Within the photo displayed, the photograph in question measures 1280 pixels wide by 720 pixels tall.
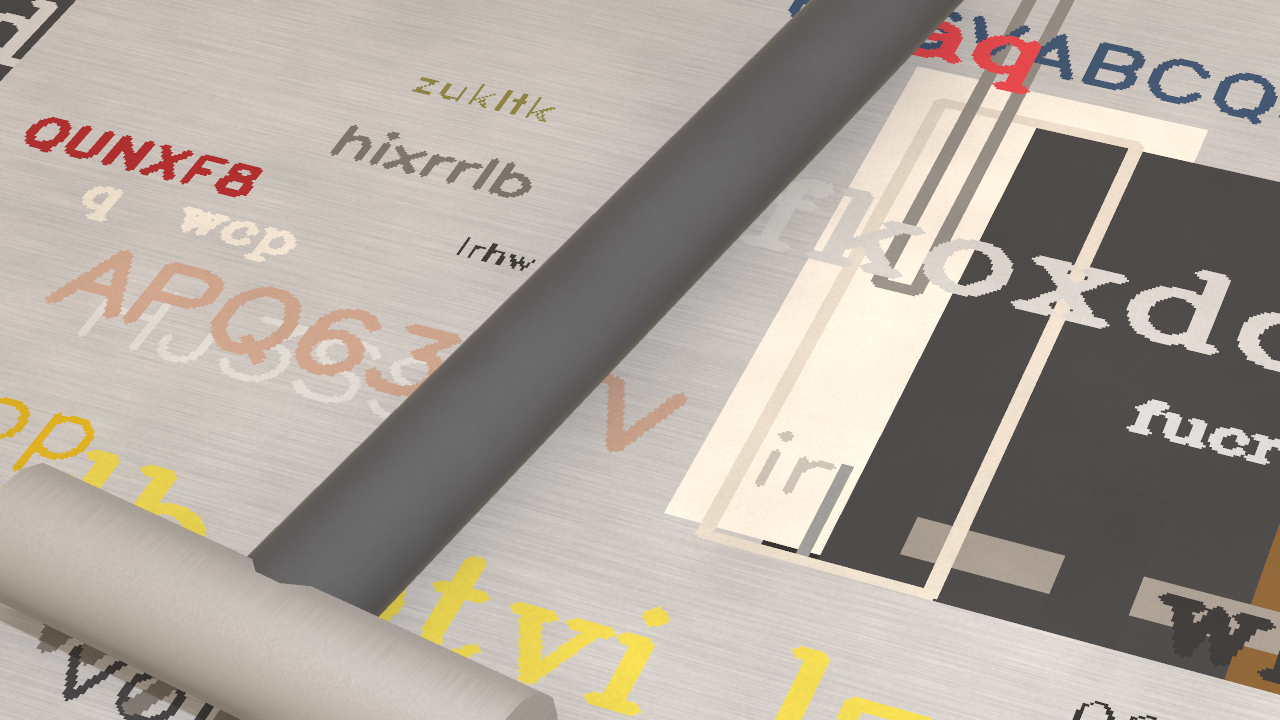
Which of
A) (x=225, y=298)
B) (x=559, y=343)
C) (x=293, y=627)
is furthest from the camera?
(x=225, y=298)

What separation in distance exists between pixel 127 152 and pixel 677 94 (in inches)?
4.83

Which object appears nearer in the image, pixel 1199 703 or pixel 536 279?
pixel 1199 703

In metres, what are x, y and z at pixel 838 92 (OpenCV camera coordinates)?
(0.042, -0.057, 0.666)

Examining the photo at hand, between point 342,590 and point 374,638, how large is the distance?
0.065ft

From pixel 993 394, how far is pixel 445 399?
0.371 feet

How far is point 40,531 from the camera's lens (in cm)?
55.9

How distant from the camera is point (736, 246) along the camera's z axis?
657mm

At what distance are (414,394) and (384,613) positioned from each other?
42mm

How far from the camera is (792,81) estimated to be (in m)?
0.659

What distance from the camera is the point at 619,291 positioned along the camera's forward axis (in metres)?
0.612

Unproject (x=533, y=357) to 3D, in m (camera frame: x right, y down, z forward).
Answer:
(-0.020, 0.000, 0.594)

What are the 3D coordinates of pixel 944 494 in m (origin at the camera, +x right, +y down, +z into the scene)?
(0.059, 0.026, 0.599)

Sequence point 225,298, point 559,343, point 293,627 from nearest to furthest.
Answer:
point 293,627 → point 559,343 → point 225,298

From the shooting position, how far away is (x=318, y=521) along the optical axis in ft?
1.834

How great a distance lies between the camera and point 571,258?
0.614m

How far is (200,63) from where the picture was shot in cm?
70.9

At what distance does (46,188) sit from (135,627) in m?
0.157

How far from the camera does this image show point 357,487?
565 millimetres

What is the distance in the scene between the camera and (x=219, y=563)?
1.804 ft

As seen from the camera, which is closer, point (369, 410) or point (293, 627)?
point (293, 627)

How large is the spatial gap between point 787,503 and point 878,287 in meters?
0.068

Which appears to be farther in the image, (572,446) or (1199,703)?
(572,446)
